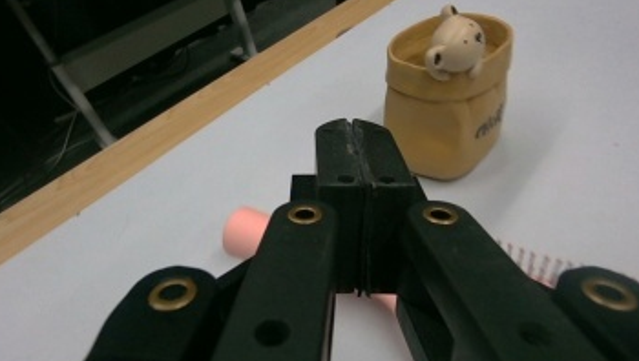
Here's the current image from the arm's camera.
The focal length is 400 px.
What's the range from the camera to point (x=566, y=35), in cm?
35.4
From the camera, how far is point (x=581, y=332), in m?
0.055
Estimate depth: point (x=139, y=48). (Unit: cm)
151.6
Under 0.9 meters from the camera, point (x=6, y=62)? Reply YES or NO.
NO.
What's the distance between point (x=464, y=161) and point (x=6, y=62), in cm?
149.3
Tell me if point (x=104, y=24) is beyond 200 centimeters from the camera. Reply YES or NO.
NO.
